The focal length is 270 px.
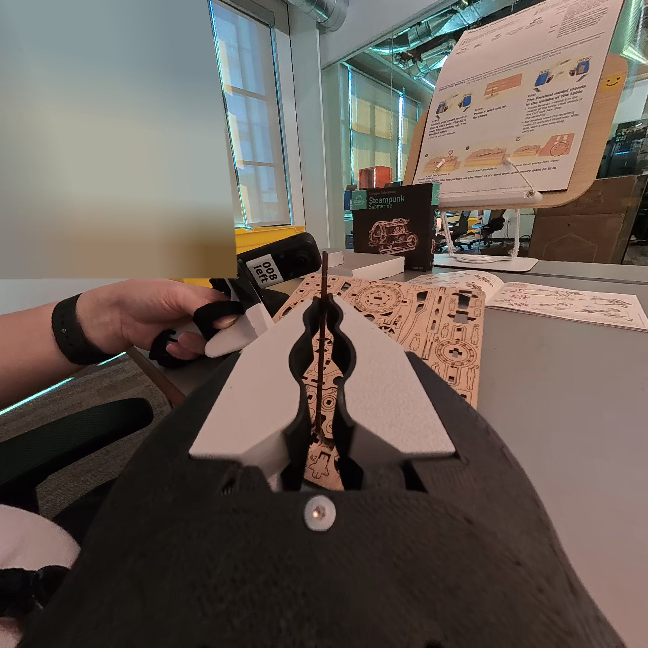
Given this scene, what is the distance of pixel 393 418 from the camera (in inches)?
2.85

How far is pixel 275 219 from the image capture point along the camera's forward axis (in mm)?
3513

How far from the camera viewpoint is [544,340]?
272 mm

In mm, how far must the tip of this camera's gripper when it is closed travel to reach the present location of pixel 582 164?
567

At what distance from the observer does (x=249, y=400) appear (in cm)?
7.8

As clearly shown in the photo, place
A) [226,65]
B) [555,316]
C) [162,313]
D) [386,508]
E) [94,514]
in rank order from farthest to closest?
[226,65], [555,316], [94,514], [162,313], [386,508]

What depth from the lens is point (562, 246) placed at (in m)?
2.243

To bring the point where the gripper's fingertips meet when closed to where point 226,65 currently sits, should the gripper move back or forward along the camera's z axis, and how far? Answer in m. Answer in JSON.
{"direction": "forward", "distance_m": 2.583}

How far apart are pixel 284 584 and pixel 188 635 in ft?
0.045

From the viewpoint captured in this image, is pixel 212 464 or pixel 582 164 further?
pixel 582 164

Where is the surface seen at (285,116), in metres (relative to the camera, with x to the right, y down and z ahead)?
(-0.464, -2.471, 3.234)

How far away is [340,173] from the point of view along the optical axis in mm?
3605

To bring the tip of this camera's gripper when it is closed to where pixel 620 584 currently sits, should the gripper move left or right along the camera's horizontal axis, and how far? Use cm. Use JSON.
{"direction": "right", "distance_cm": 10.9}

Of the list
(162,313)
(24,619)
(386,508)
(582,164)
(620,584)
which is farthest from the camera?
(582,164)

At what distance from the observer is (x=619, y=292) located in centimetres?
38.9

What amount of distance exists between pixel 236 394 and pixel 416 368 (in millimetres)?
57

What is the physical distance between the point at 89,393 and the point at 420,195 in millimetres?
1919

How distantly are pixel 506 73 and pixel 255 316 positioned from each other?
0.685m

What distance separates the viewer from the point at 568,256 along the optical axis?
2.236m

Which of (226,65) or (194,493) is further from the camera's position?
(226,65)

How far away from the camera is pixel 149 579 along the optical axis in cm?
4.2

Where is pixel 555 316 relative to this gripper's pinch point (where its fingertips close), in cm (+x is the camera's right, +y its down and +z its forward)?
(27.4, 0.4, 16.7)

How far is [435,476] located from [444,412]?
19 mm

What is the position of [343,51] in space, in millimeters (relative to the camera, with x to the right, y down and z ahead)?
(205, -2873, 2866)

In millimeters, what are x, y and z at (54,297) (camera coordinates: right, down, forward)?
(-2067, -206, 2087)

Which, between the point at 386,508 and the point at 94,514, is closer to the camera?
the point at 386,508

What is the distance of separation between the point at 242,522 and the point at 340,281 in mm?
243
